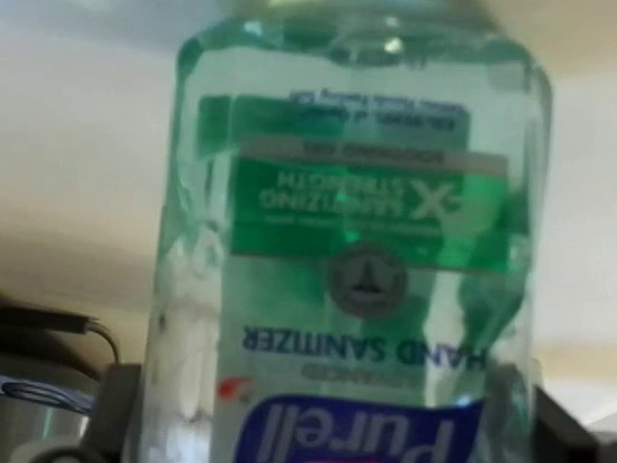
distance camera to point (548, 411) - 14 centimetres.
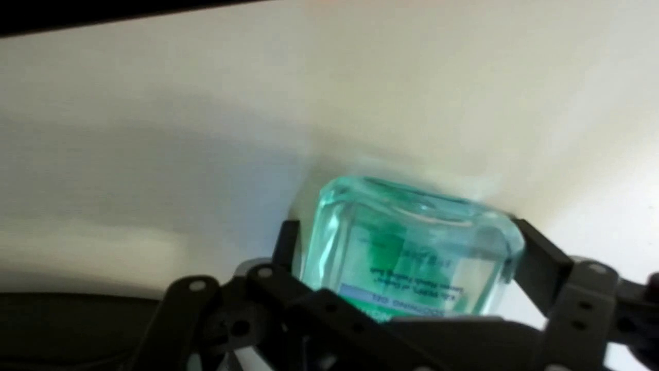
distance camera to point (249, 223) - 16 centimetres.
